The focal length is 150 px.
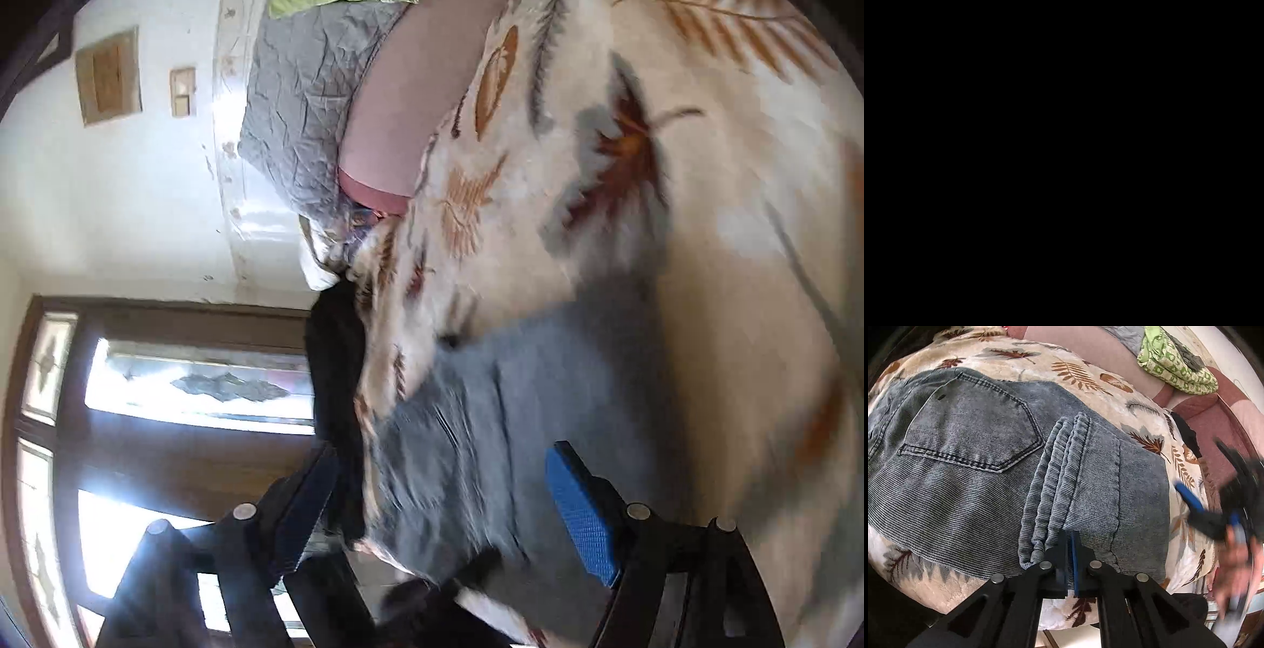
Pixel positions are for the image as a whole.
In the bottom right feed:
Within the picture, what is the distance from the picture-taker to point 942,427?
0.082m

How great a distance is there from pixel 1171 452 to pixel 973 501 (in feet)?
1.431

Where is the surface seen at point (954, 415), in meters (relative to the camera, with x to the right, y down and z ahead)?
(-0.093, -0.067, 0.089)

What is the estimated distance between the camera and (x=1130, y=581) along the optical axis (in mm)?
66

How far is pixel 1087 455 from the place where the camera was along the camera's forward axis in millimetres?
145

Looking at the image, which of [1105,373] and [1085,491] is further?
[1105,373]

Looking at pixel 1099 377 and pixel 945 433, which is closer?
pixel 945 433

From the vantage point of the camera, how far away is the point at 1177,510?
242 millimetres

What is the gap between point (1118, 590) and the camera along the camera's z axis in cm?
5.8

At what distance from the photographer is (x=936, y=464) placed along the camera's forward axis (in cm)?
7.6

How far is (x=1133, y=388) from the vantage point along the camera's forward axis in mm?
455

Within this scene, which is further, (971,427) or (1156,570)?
(1156,570)

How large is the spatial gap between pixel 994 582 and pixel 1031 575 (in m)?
0.019

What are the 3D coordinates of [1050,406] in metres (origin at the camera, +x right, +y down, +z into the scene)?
(-0.017, -0.103, 0.153)

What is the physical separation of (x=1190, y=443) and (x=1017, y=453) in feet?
2.249

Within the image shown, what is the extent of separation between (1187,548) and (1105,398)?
0.360 m

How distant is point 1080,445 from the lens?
0.146m
